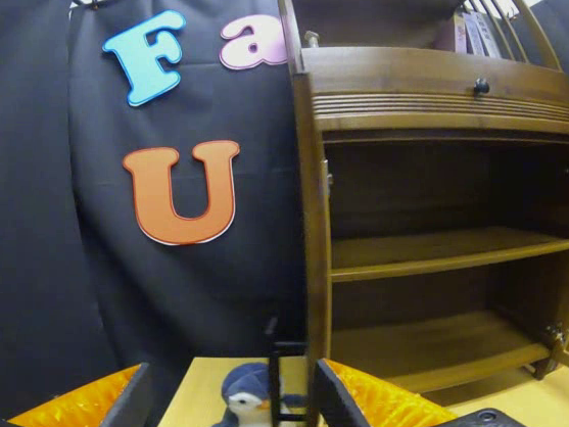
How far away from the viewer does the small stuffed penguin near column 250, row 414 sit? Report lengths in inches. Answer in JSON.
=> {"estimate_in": 15.7}
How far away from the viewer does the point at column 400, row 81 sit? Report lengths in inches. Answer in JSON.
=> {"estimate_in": 16.3}
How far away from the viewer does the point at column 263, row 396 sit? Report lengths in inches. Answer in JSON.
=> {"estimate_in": 15.5}
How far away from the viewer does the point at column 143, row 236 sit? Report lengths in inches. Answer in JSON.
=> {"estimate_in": 31.5}
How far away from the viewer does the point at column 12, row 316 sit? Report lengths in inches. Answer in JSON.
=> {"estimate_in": 18.3}
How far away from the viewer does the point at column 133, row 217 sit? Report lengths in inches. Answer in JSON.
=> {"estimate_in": 31.3}
